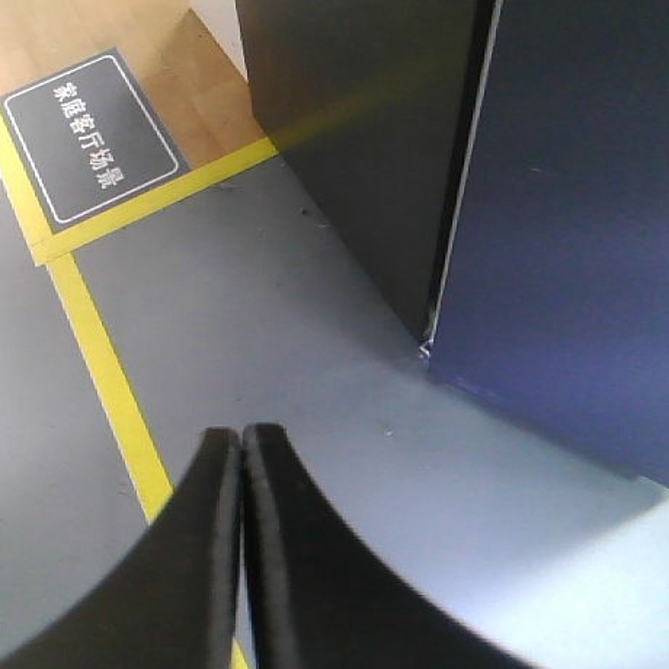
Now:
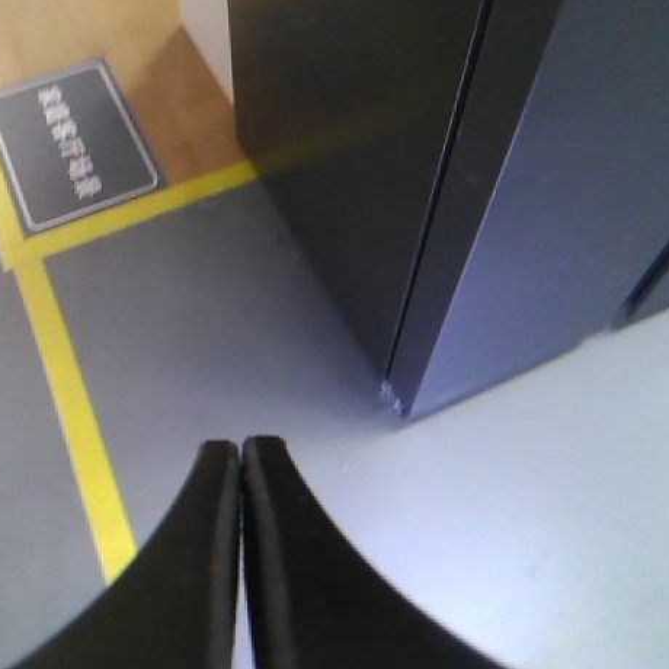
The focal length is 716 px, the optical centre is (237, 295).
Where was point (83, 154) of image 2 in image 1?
[103, 146]
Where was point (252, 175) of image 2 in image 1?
[272, 152]
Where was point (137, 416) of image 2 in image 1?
[176, 398]
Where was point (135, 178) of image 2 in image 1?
[157, 165]
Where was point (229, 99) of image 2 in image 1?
[242, 79]
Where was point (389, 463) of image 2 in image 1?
[429, 426]
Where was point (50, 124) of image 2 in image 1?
[68, 119]
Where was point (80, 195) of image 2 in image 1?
[103, 186]
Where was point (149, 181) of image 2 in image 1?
[170, 166]
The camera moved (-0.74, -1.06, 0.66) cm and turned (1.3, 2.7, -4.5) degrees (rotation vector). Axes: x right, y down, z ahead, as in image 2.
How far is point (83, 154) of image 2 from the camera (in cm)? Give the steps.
Match in image 1: (103, 146)
Lens distortion: small
Corrected for the turn = (103, 146) rotated by (-1.3, -2.7, 4.5) degrees = (80, 150)
Disparity in y = 150 - 154 = -4 px, too small to triangulate
Estimated depth ≈ 147.7 cm
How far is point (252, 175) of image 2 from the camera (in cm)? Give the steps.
Match in image 1: (272, 152)
Lens distortion: small
Corrected for the turn = (272, 152) rotated by (-1.3, -2.7, 4.5) degrees = (249, 171)
Disparity in y = 171 - 175 = -4 px, too small to triangulate
Estimated depth ≈ 140.6 cm
